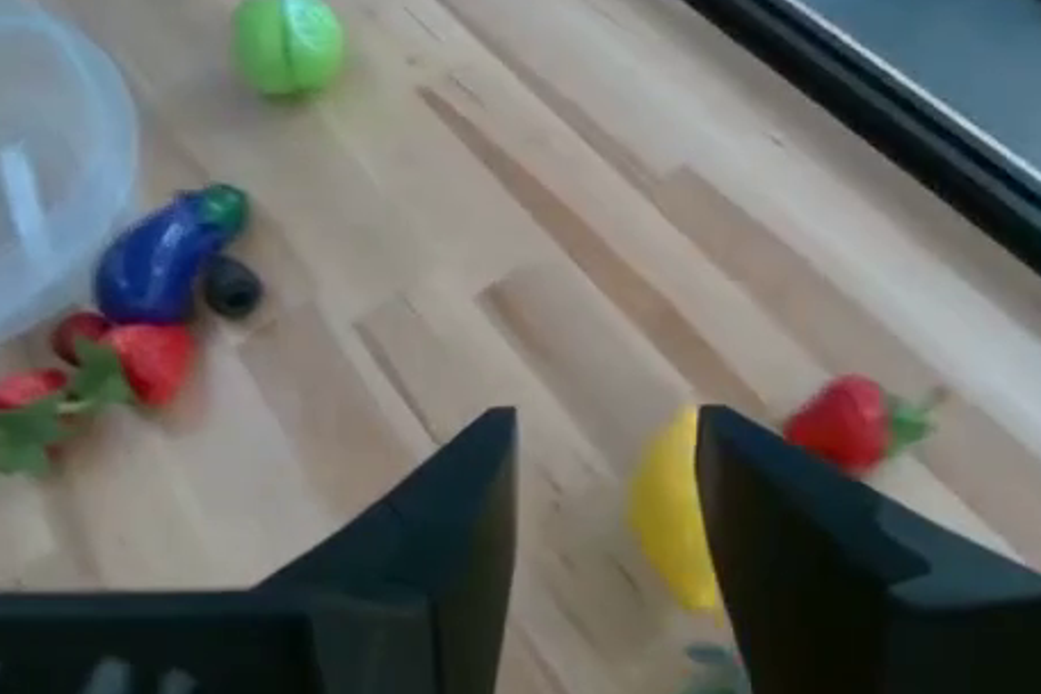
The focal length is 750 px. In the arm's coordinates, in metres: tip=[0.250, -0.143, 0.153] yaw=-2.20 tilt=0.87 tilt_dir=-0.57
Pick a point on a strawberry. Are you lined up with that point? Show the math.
Strawberry: at (854, 425)
Going straight down, the gripper lands at: (611, 603)
Offset right in the image ≈ 0.083 m
Offset up in the image ≈ 0.051 m
Image right, in the arm's axes = (cos(yaw), sin(yaw)) = (cos(-2.20), sin(-2.20)) = (-0.589, -0.808)
Image up, in the arm's axes = (-sin(yaw), cos(yaw)) = (0.808, -0.589)
Move = offset right * image right + offset up * image up = 0.083 * (-0.589, -0.808) + 0.051 * (0.808, -0.589) = (-0.008, -0.097) m
Goal = tip + move = (0.250, -0.143) + (-0.008, -0.097) = (0.242, -0.240) m
Length of the move = sqrt((-0.008)^2 + (-0.097)^2) = 0.097 m
Lined up (within 0.02 m)? 0.097 >= 0.02, so no
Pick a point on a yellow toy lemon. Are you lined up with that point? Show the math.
Yellow toy lemon: at (665, 517)
Going straight down, the gripper lands at: (611, 603)
Offset right in the image ≈ 0.018 m
Offset up in the image ≈ 0.022 m
Image right, in the arm's axes = (cos(yaw), sin(yaw)) = (cos(-2.20), sin(-2.20)) = (-0.589, -0.808)
Image up, in the arm's axes = (-sin(yaw), cos(yaw)) = (0.808, -0.589)
Move = offset right * image right + offset up * image up = 0.018 * (-0.589, -0.808) + 0.022 * (0.808, -0.589) = (0.007, -0.028) m
Goal = tip + move = (0.250, -0.143) + (0.007, -0.028) = (0.257, -0.171) m
Length of the move = sqrt(0.007^2 + (-0.028)^2) = 0.029 m
Lined up (within 0.02 m)? 0.029 >= 0.02, so no
